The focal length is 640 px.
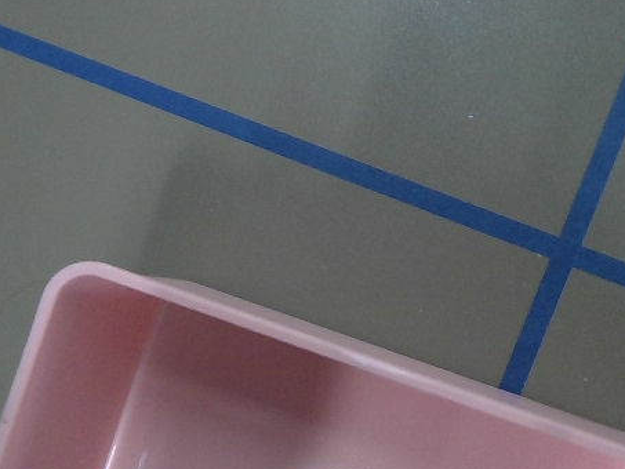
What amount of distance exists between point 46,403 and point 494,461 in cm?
18.7

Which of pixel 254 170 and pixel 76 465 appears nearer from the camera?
pixel 76 465

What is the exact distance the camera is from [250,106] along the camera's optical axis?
0.956 feet

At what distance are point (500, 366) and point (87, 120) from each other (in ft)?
0.717

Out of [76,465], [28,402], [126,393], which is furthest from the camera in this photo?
[126,393]

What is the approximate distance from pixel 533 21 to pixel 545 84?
0.094ft

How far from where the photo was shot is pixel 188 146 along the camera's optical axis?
29.2 centimetres

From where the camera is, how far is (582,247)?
284mm

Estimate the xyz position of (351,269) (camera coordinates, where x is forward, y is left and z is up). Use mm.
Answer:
(288, -17, -16)

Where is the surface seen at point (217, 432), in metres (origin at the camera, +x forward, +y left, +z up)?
(0.286, 0.043, -0.089)

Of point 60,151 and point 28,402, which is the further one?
point 60,151

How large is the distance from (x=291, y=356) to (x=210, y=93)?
12.6cm

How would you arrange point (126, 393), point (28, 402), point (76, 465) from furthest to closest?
point (126, 393), point (76, 465), point (28, 402)

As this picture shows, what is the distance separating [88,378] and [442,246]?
0.518 ft

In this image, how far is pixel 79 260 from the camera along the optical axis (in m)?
0.294

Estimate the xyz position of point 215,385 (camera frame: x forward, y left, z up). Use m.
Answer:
(0.286, 0.044, -0.068)

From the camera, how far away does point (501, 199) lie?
28.6cm

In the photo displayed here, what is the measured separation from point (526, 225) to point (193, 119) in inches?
6.18

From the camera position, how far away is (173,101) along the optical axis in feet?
0.959

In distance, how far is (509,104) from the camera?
28.6cm

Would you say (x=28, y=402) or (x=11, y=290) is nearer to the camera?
(x=28, y=402)

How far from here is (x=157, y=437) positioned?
28.7 cm

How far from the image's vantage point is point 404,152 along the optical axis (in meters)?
0.288
